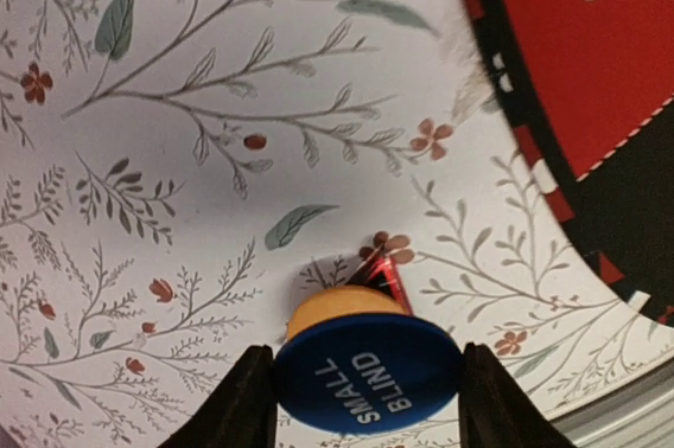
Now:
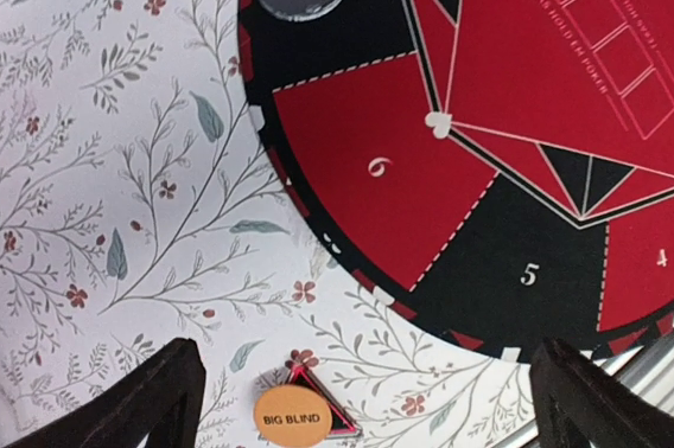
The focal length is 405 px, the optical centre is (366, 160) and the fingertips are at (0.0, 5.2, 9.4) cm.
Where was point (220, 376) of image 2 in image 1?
[243, 252]
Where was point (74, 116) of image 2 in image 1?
out of view
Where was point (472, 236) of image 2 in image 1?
[664, 131]
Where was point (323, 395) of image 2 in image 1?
[402, 310]
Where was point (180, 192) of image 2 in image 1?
out of view
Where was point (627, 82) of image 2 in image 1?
out of view
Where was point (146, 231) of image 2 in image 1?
out of view
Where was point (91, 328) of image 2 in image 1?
[48, 139]
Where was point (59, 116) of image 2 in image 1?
out of view
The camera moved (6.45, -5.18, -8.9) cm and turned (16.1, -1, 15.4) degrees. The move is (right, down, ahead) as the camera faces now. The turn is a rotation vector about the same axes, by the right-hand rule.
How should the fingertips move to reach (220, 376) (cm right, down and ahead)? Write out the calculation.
In image 1: (243, 252)
Lens distortion: too large to triangulate
Depth ~ 22.2 cm
Right of the camera ~ -9.3 cm
Down from the camera ~ 13.7 cm
From the fingertips = (right, down, depth) - fingertips = (-9.3, 13.7, 22.2) - (0.0, 5.2, 9.4) = (-9.3, 8.5, 12.8) cm
Between the fingers? no
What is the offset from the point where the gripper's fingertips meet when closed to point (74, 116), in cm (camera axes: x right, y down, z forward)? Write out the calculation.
In image 1: out of view, so can't triangulate
Depth ~ 22.6 cm
Right of the camera ~ -19.9 cm
Down from the camera ~ -3.0 cm
From the fingertips = (right, down, depth) - fingertips = (-19.9, -3.0, 22.6) - (0.0, 5.2, 9.4) = (-19.9, -8.2, 13.2) cm
Between the fingers? no
